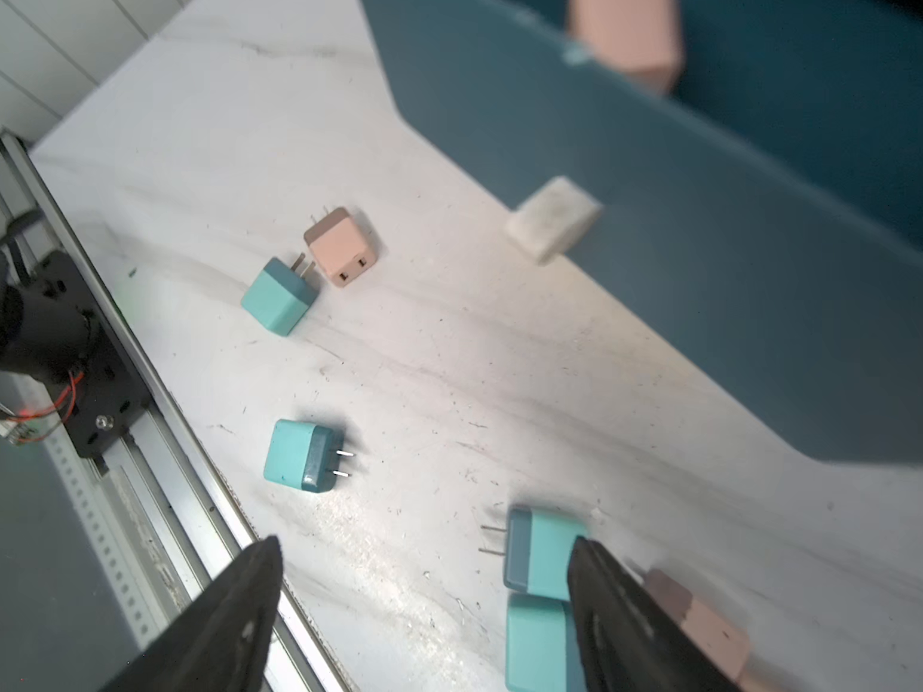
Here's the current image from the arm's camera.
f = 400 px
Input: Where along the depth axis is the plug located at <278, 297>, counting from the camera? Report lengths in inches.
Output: 12.3 inches
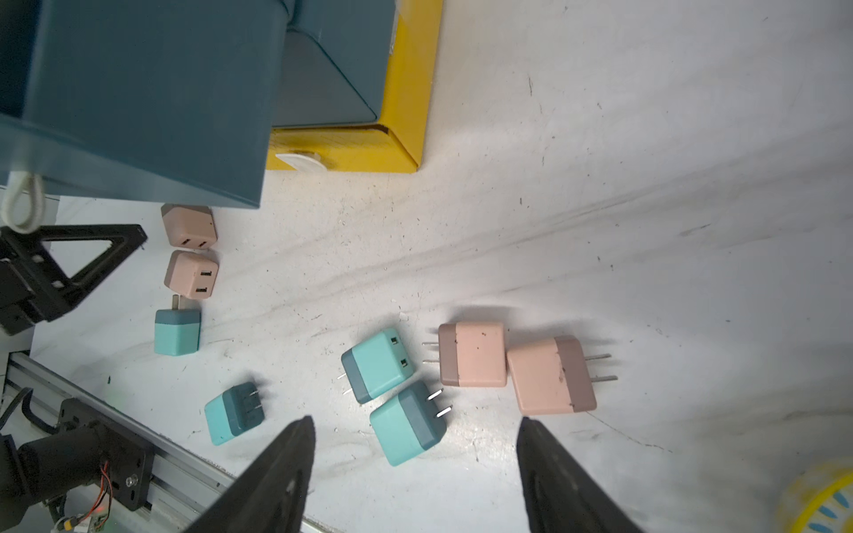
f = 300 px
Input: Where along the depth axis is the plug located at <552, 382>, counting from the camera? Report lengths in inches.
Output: 7.5 inches
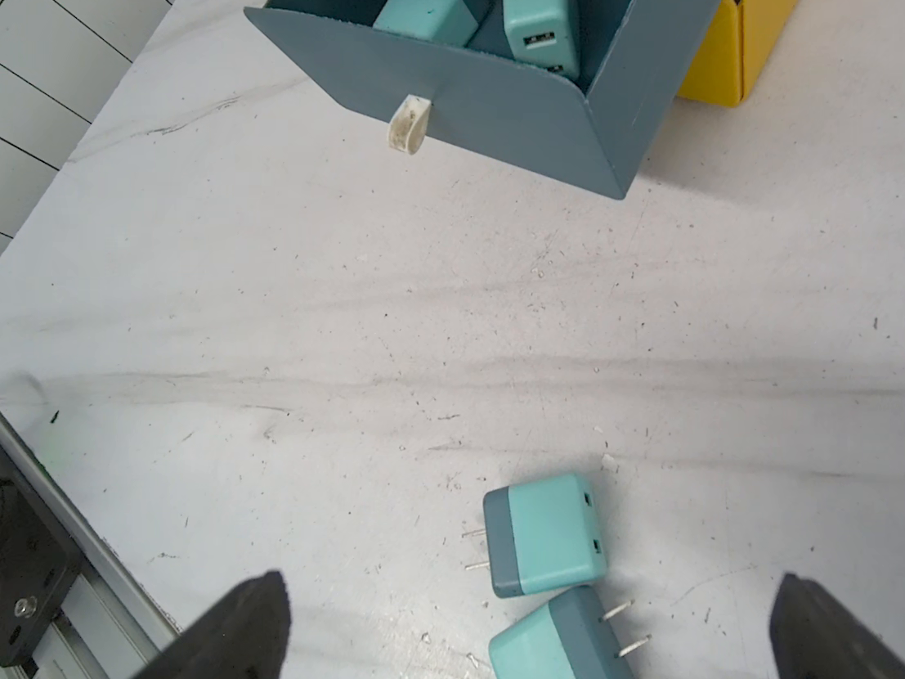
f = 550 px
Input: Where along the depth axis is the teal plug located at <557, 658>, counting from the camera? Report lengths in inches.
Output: 8.3 inches
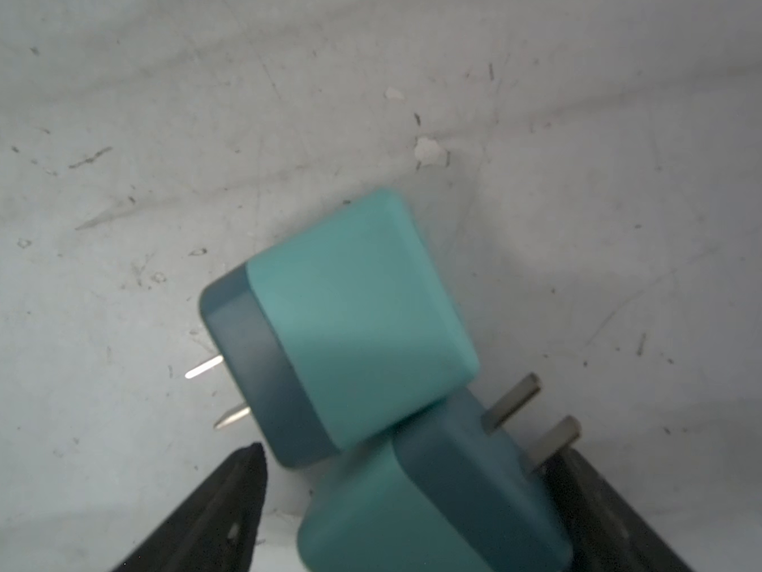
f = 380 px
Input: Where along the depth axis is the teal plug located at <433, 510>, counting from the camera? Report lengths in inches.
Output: 2.9 inches
